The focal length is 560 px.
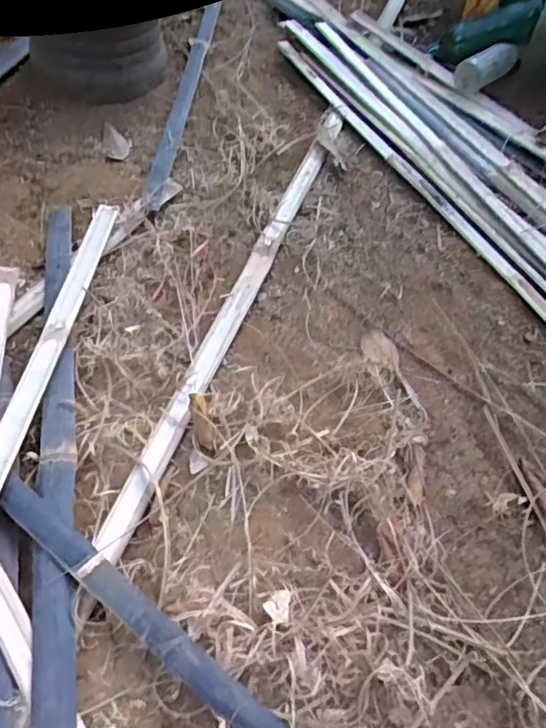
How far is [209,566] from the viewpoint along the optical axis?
579 mm

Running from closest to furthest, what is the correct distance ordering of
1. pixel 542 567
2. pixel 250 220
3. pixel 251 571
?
pixel 251 571, pixel 542 567, pixel 250 220

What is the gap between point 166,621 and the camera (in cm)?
52.4

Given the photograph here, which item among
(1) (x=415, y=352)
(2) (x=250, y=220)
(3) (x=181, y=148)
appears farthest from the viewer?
(3) (x=181, y=148)

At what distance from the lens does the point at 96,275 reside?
81.1 centimetres

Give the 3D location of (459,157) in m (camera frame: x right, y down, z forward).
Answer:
(0.328, -0.362, 0.984)

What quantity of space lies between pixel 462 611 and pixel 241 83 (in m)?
0.997

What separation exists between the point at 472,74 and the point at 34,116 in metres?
0.808

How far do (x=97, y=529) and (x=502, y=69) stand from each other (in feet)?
3.618

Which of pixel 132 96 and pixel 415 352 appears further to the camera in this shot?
pixel 132 96

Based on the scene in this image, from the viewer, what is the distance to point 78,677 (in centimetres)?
50.9

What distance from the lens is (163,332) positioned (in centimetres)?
74.3

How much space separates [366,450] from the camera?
0.660m

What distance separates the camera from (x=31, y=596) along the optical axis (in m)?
0.537

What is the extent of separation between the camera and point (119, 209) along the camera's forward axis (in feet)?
2.834

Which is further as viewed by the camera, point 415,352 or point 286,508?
point 415,352

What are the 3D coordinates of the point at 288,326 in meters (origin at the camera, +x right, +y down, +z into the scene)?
(0.022, -0.053, 0.788)

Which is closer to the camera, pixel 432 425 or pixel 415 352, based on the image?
pixel 432 425

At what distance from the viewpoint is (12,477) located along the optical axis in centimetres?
59.1

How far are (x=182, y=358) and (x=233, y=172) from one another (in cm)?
38.7

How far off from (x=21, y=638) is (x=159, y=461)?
21.1 cm

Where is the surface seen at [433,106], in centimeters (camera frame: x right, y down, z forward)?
(30.1, -48.3, 105.3)

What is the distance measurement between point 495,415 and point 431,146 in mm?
528
